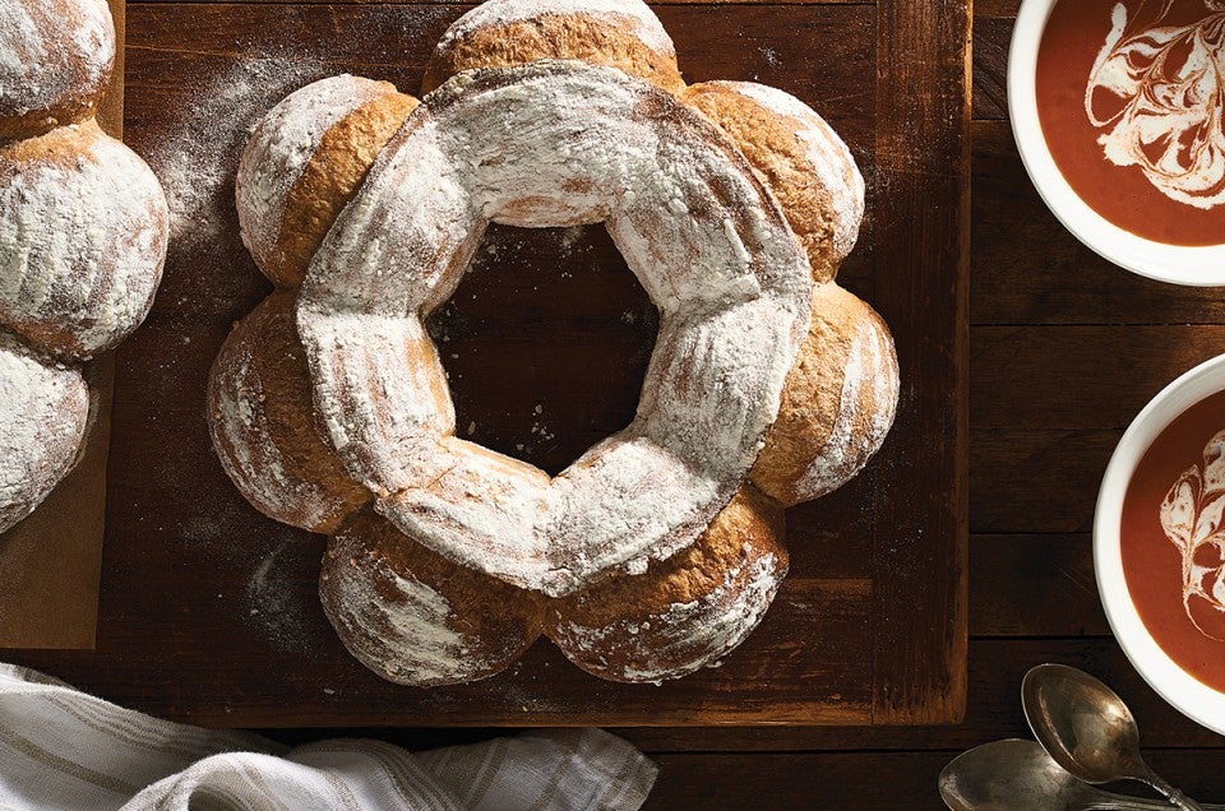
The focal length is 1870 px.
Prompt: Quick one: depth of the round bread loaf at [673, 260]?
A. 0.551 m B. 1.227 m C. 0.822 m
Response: C

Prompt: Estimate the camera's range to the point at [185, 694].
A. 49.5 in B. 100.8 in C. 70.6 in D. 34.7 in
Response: D

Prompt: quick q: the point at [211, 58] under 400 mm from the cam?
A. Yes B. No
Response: B

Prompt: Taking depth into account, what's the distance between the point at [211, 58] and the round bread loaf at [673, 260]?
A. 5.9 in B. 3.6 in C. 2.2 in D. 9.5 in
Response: D

